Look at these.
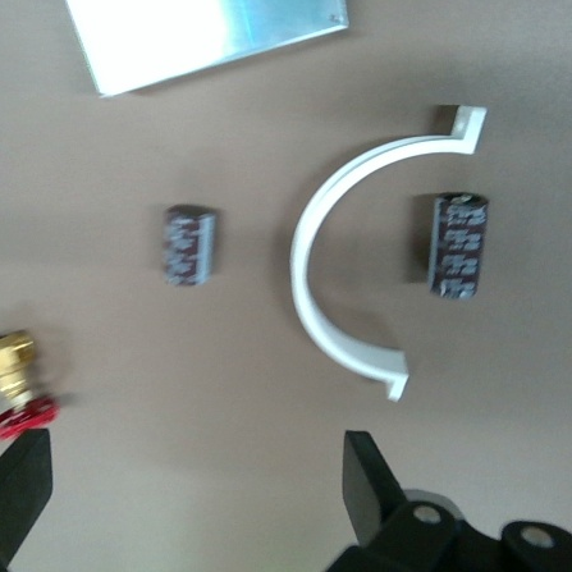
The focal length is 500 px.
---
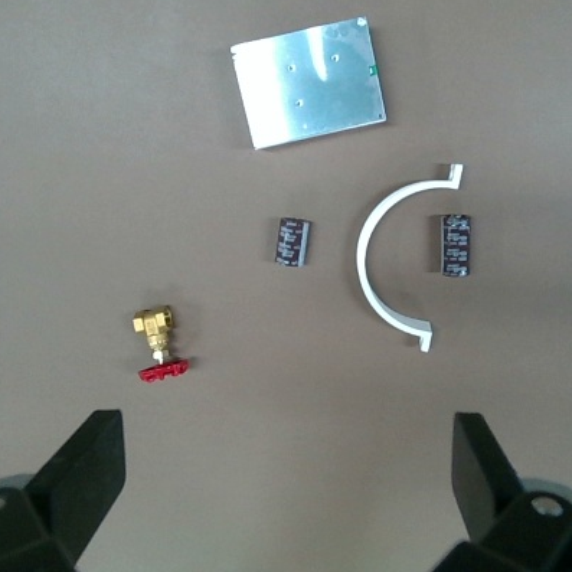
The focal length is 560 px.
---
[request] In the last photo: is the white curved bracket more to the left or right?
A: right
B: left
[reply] A
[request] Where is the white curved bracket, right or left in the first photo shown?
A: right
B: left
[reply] A
